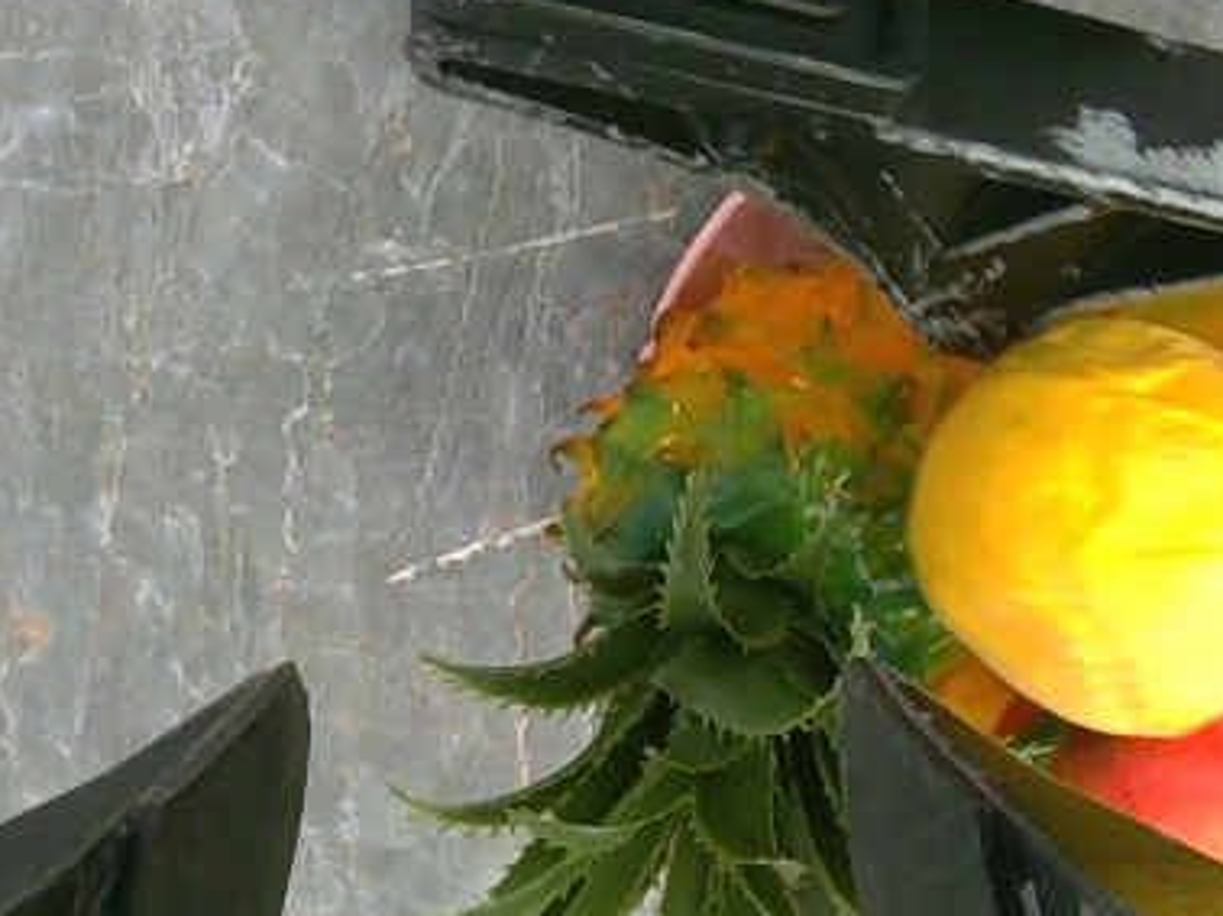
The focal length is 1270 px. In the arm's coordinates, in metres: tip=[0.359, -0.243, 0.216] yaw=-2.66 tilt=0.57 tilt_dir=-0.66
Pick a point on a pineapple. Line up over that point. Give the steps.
Pineapple: pixel (765, 470)
Spot straight below the gripper: (658, 541)
Gap right in the picture ≈ 0.011 m
Gap up in the picture ≈ -0.001 m
Picture right, in the arm's axes = (cos(yaw), sin(yaw)) = (cos(-2.66), sin(-2.66)) = (-0.886, -0.463)
Picture up, in the arm's axes = (-sin(yaw), cos(yaw)) = (0.463, -0.886)
Move = gap right × picture right + gap up × picture up = 0.011 × (-0.886, -0.463) + (-0.001) × (0.463, -0.886) = (-0.010, -0.004) m
Target = tip + move = (0.359, -0.243) + (-0.010, -0.004) = (0.349, -0.247) m
Length of the move = √((-0.010)² + (-0.004)²) = 0.011 m
Already lined up (within 0.02 m)? 0.011 < 0.02, so yes
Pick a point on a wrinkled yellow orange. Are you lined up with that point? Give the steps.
Wrinkled yellow orange: pixel (1143, 529)
Spot straight below the gripper: (658, 541)
Gap right in the picture ≈ 0.068 m
Gap up in the picture ≈ 0.009 m
Picture right, in the arm's axes = (cos(yaw), sin(yaw)) = (cos(-2.66), sin(-2.66)) = (-0.886, -0.463)
Picture up, in the arm's axes = (-sin(yaw), cos(yaw)) = (0.463, -0.886)
Move = gap right × picture right + gap up × picture up = 0.068 × (-0.886, -0.463) + 0.009 × (0.463, -0.886) = (-0.056, -0.039) m
Target = tip + move = (0.359, -0.243) + (-0.056, -0.039) = (0.303, -0.282) m
Length of the move = √((-0.056)² + (-0.039)²) = 0.068 m
Lined up (within 0.02 m)? 0.068 ≥ 0.02, so no
